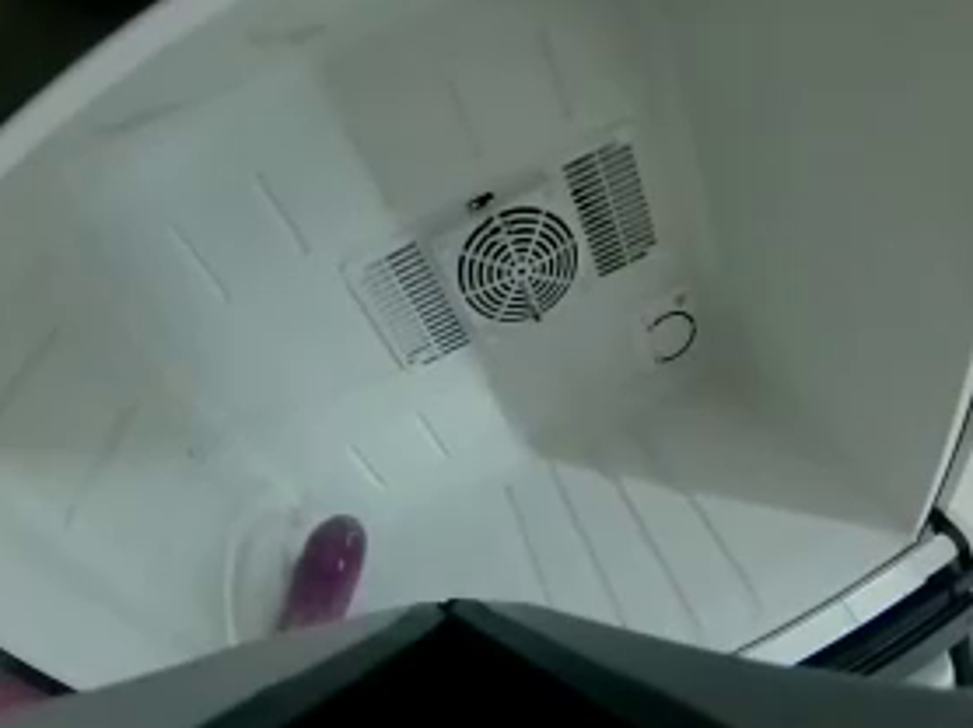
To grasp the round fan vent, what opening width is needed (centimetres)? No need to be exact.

9 cm

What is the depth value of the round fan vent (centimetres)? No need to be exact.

36 cm

